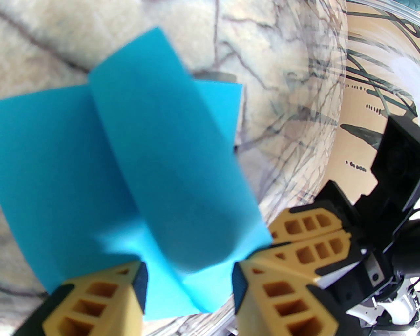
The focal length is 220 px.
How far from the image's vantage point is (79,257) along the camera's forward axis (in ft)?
0.205

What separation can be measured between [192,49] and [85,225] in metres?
0.069

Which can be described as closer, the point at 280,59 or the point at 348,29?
the point at 280,59

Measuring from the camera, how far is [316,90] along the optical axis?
8.17 inches

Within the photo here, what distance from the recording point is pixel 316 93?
21.1cm

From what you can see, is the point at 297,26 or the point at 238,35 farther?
the point at 297,26

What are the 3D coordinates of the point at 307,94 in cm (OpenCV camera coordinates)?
(11.5, -6.6, 18.4)

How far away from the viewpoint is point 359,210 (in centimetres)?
12.3

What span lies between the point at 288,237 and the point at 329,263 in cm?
3.0

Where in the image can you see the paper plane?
[158, 170]

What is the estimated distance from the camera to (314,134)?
26.5 centimetres

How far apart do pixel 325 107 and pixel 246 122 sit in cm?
24.4

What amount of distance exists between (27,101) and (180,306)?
0.139 metres

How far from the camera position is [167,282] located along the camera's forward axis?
0.329 ft

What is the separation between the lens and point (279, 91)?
0.431 ft

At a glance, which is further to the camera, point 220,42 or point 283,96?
point 283,96

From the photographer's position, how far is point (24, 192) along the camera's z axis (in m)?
0.044

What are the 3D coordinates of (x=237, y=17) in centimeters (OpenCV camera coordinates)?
(2.1, -6.3, 7.8)
